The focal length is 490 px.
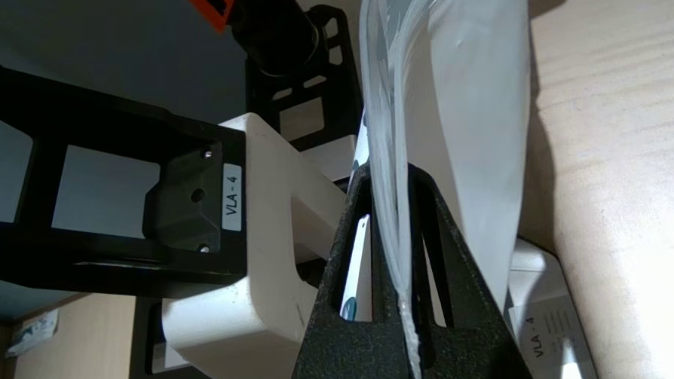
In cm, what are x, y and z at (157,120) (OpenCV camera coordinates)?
(-9.3, -3.6, 25.5)

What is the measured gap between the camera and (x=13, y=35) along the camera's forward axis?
80.9 cm

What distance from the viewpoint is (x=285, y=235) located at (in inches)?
11.74

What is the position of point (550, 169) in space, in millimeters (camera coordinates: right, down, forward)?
(148, -14, 334)

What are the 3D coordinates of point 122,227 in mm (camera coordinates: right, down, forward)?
(-603, 105, 1384)

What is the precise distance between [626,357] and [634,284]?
1.66 inches

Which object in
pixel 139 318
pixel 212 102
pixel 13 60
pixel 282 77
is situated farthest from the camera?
pixel 212 102

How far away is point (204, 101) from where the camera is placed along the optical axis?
102.9 centimetres

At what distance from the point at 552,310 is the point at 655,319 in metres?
0.059

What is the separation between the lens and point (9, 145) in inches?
40.07

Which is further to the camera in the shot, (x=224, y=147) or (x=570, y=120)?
(x=570, y=120)

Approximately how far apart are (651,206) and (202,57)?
833 mm

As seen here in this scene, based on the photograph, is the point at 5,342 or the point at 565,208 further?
the point at 5,342

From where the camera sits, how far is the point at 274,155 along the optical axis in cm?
31.6

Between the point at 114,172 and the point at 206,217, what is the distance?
1.016 metres

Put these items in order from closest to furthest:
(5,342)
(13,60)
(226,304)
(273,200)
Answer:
1. (226,304)
2. (273,200)
3. (13,60)
4. (5,342)

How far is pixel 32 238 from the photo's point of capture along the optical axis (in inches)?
7.90

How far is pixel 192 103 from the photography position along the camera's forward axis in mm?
1024

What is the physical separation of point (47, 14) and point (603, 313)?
88.4 centimetres

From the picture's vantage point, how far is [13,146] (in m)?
1.021

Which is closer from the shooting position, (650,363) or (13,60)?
(650,363)

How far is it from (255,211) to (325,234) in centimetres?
12.5

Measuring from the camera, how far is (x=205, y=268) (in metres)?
0.237
